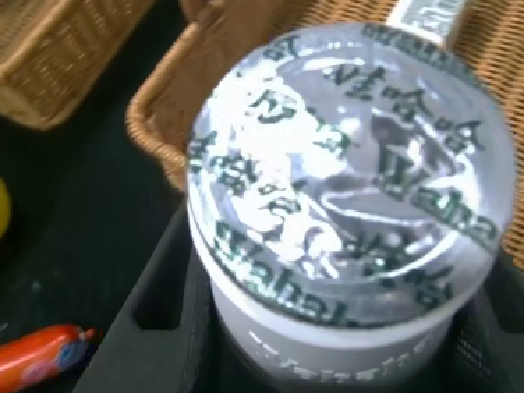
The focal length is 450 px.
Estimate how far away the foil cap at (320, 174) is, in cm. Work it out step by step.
True span ≈ 5.7 cm
Endpoints: (188, 174), (514, 174)
Span in pixels = 514 - 188 = 326 px
Depth = focal length × true span / span in pixels = 450 × 5.7 / 326 = 7.9 cm
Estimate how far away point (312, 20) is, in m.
0.353
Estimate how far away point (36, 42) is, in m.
0.299
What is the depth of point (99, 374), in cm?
8.1
